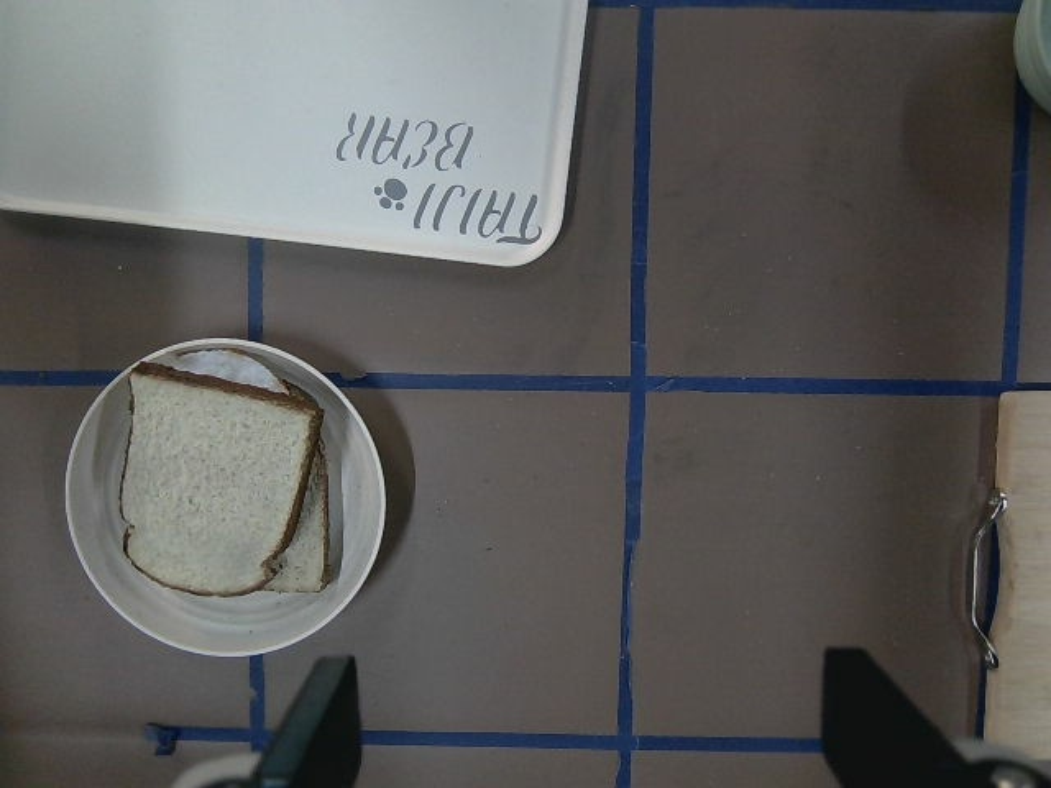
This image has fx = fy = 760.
1. A puck slides from the plate at <260, 623> horizontally toward the right border of the image. Will it go over the image's central vertical line?
(A) no
(B) yes
(B)
2. If I add a logo on one half, which half makes it overlap the part of the plate at <260, 623>, right or left?
(A) right
(B) left
(B)
